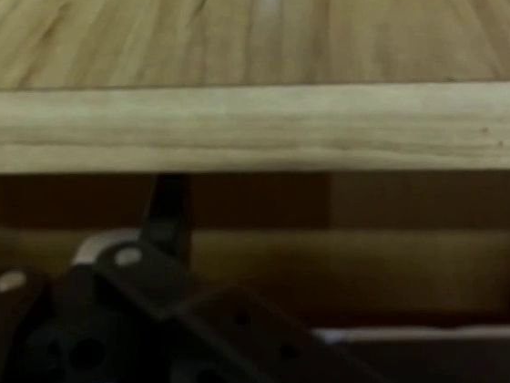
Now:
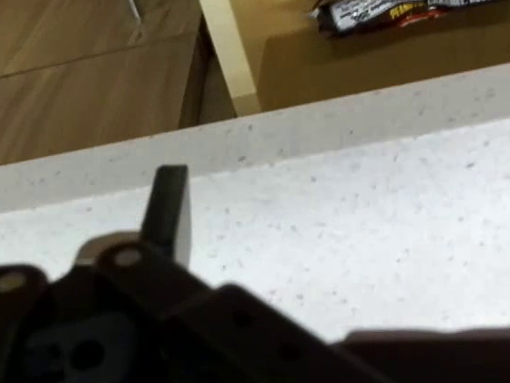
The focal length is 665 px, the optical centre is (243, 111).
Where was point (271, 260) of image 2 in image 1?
out of view
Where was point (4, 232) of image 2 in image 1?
out of view
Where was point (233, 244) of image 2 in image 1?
out of view
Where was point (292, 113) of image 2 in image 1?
out of view
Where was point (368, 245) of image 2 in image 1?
out of view
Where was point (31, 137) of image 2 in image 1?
out of view
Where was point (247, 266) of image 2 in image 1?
out of view
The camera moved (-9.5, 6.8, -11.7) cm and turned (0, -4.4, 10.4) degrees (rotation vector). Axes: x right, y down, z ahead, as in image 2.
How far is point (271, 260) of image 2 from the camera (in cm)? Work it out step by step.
Match in image 1: out of view, so can't triangulate
Depth ≈ 27.8 cm
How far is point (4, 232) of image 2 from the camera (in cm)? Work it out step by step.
Match in image 1: out of view, so can't triangulate
Depth ≈ 27.5 cm
